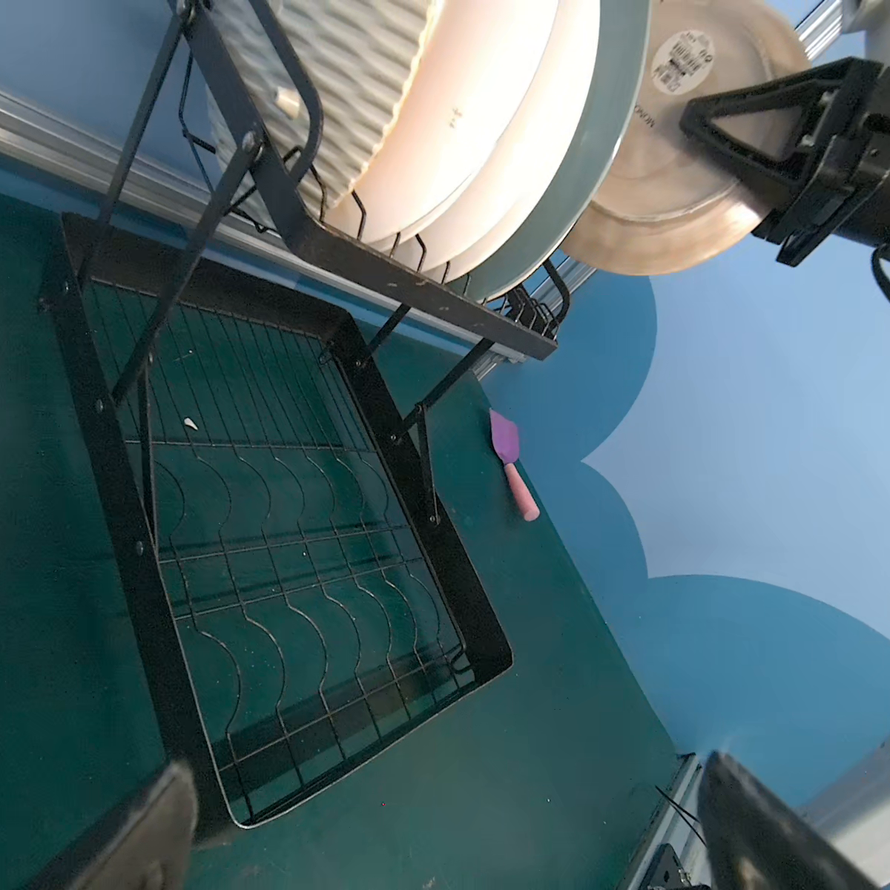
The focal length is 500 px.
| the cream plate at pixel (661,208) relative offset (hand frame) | Right 13.0cm, up 9.5cm, forward 26.6cm |
